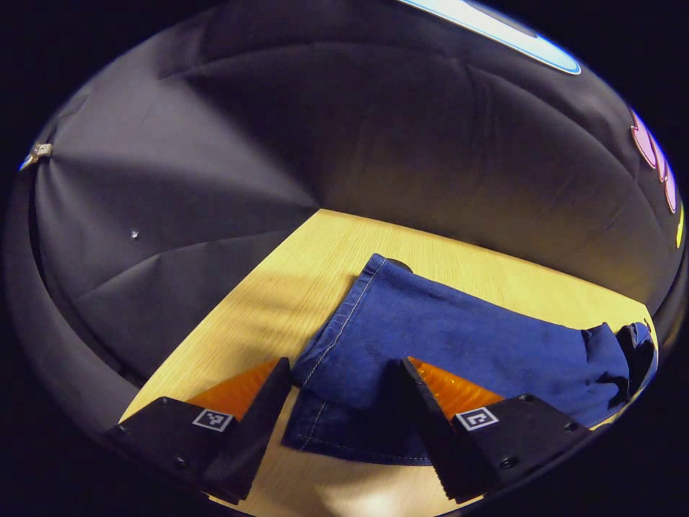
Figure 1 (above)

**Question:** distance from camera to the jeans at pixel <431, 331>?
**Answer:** around 179mm

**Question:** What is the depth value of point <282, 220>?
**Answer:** around 328mm

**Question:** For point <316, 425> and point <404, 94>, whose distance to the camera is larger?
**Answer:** point <404, 94>

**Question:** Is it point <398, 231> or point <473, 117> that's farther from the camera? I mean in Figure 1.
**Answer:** point <398, 231>

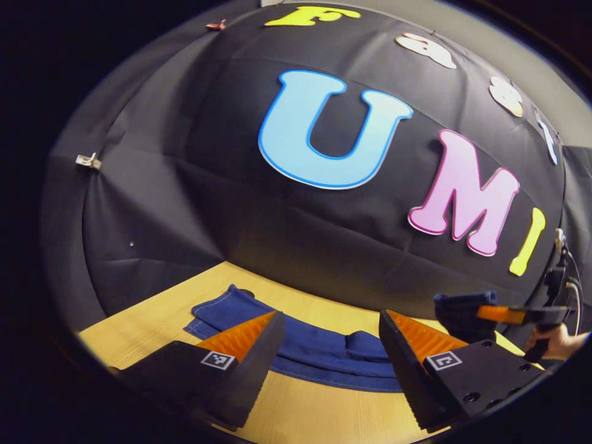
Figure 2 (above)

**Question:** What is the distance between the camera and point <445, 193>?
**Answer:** around 349mm

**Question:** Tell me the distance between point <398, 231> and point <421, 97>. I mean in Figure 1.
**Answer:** around 207mm

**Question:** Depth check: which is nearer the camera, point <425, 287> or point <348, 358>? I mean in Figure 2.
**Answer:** point <348, 358>

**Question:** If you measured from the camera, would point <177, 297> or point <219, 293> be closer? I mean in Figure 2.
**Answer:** point <177, 297>

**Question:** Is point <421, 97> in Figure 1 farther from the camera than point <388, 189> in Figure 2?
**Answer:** no

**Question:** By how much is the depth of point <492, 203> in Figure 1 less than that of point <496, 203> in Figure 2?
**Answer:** 74mm

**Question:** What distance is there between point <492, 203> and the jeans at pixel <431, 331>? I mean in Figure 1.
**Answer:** around 198mm

